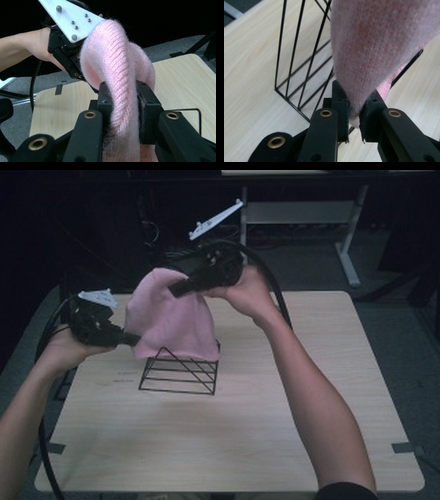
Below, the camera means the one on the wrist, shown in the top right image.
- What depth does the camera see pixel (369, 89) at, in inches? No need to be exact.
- 3 in
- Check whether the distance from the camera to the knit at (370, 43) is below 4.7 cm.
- No
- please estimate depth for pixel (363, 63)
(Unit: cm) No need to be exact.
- 7 cm
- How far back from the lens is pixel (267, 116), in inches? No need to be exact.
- 11 in
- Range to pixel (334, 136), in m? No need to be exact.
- 0.06 m
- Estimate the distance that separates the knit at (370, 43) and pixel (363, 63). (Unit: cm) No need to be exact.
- 1 cm
